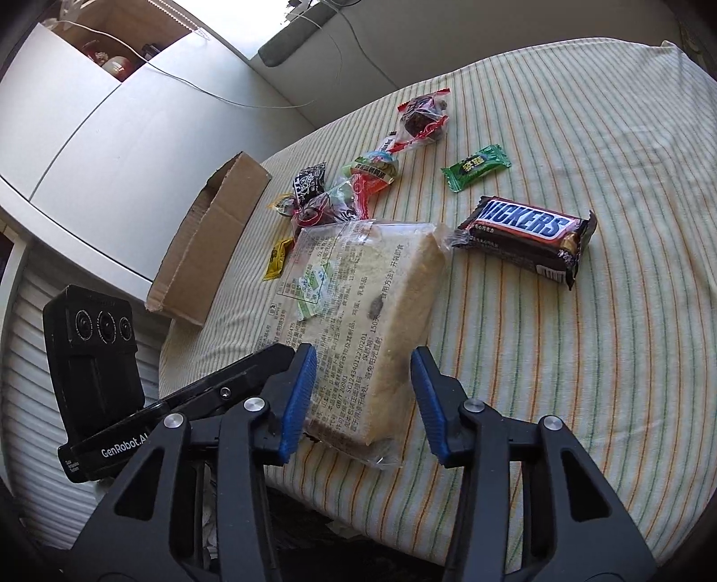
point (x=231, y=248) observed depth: 0.339 m
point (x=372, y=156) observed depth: 0.213 m
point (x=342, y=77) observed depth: 0.568 m
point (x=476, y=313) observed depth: 0.124 m
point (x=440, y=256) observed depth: 0.127 m
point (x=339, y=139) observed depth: 0.308 m
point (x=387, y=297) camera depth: 0.114 m
